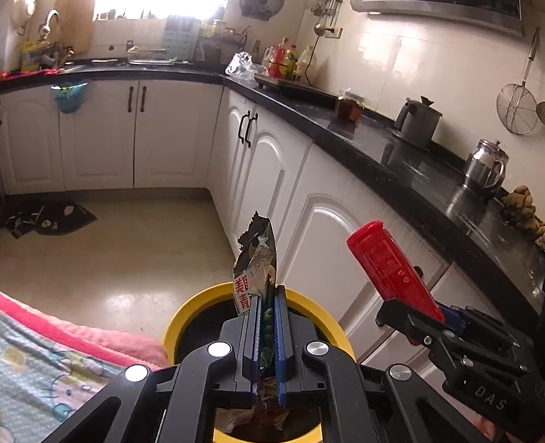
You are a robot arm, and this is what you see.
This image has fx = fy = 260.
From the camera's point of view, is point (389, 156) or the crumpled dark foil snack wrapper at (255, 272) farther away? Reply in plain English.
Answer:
Between the crumpled dark foil snack wrapper at (255, 272) and point (389, 156), the one lying at greater depth is point (389, 156).
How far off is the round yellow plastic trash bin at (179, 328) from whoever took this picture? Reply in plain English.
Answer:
The camera is separated from the round yellow plastic trash bin at (179, 328) by 31.6 centimeters.
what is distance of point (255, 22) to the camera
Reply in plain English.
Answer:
The z-distance from the camera to point (255, 22) is 141.3 centimeters.
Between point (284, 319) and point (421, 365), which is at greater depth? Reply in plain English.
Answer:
From the camera's viewpoint, the farther of point (284, 319) and point (421, 365) is point (421, 365).
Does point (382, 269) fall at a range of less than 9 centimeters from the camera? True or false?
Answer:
false
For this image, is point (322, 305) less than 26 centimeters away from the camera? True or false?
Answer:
false
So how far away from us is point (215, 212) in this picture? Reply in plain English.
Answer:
The z-distance from the camera to point (215, 212) is 145.2 centimeters.
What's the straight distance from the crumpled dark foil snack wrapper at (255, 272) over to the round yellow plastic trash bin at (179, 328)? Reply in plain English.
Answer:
From the crumpled dark foil snack wrapper at (255, 272) to the round yellow plastic trash bin at (179, 328) it is 25.9 centimeters.
